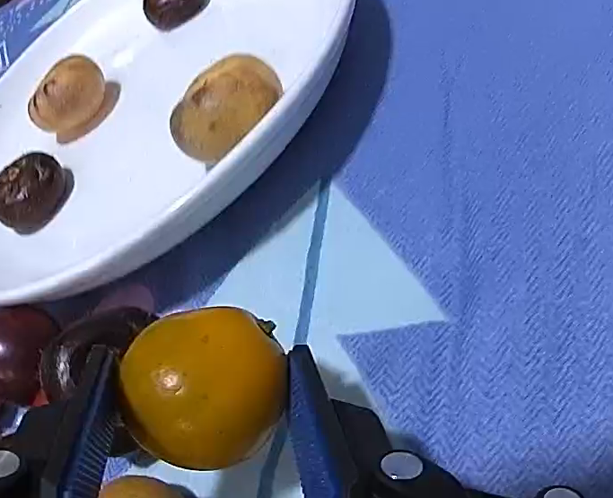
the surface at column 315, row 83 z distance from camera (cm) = 17
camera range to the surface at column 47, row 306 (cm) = 22
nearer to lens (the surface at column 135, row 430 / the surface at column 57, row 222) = surface at column 135, row 430
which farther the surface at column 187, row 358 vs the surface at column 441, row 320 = surface at column 441, row 320
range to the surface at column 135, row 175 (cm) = 23
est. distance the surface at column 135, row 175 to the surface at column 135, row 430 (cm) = 14
